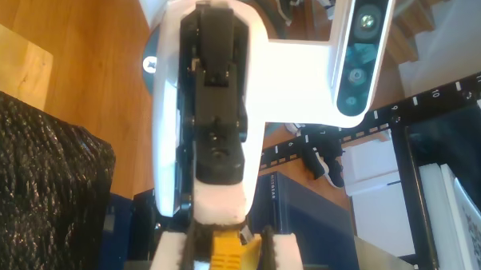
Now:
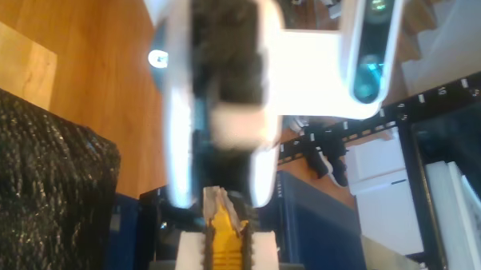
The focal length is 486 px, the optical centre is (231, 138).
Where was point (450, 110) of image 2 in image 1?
[442, 113]
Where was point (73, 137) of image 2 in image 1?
[67, 137]
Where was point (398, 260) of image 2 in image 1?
[391, 262]
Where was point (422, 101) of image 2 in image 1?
[415, 104]
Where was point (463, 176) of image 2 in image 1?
[456, 179]
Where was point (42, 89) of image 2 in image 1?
[38, 89]
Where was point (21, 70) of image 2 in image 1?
[16, 70]
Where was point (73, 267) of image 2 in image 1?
[66, 267]
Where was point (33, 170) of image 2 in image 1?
[27, 170]
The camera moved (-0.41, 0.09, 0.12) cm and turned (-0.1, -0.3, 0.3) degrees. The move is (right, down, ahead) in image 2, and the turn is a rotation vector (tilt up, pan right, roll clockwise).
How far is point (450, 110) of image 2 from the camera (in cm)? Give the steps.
Same point in image 1: (442, 113)
Lens distortion: small
Corrected for the turn = (442, 113) rotated by (0.1, 0.3, -0.3) degrees = (445, 111)
Parallax in x = 445 - 450 = -5 px, too small to triangulate
Estimated depth ~ 50.4 cm
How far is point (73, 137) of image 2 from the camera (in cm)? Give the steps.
Same point in image 1: (67, 137)
Lens distortion: small
Corrected for the turn = (67, 137) rotated by (0.1, 0.3, -0.3) degrees = (70, 137)
Parallax in x = 70 - 73 = -3 px, too small to triangulate
Estimated depth ~ 63.1 cm
